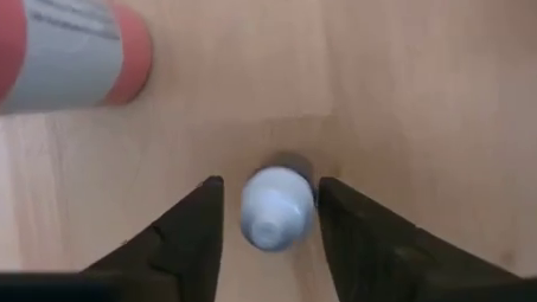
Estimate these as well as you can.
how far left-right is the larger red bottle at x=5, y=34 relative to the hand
55 mm left
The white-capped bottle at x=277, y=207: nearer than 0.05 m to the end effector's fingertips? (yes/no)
yes
